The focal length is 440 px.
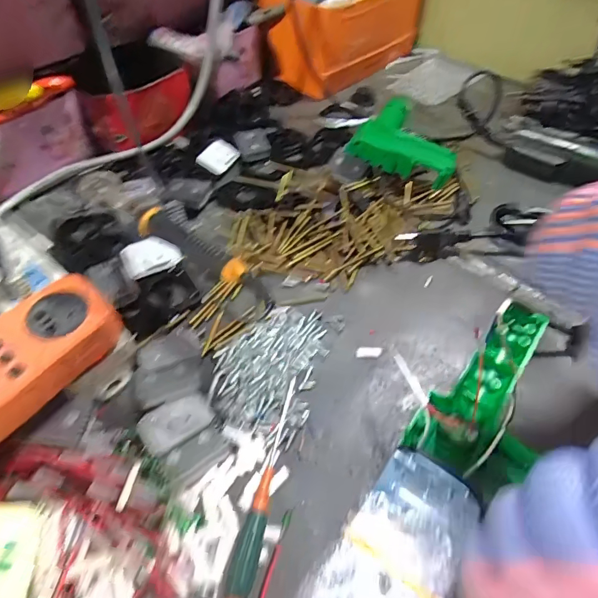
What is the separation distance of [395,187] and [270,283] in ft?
0.657

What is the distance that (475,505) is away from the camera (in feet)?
0.866

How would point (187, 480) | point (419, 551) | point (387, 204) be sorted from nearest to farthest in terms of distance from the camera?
point (419, 551), point (187, 480), point (387, 204)

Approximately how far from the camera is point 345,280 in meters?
0.413

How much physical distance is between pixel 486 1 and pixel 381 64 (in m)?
0.220

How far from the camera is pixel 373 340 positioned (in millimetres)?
379

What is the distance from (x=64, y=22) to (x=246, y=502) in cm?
53.8

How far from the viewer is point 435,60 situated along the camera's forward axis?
0.716 metres

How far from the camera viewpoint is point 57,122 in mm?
460

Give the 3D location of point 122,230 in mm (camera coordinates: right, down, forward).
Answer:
(-172, -67, 420)

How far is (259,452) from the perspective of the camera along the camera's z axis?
312 millimetres

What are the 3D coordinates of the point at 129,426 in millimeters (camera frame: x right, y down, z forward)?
(-122, 91, 317)

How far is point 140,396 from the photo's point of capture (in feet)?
1.048

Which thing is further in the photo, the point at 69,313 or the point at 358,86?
the point at 358,86

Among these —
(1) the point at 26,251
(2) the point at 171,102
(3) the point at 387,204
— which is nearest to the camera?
(1) the point at 26,251

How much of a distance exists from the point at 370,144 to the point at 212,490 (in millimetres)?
373

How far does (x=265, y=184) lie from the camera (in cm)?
49.2

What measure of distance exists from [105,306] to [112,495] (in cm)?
12.6

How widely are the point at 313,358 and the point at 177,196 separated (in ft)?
0.758

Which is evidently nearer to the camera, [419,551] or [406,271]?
[419,551]

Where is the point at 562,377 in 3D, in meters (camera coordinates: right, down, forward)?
(0.216, 0.064, 0.367)

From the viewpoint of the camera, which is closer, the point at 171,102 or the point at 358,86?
the point at 171,102

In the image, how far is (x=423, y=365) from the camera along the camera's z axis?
36.5 centimetres
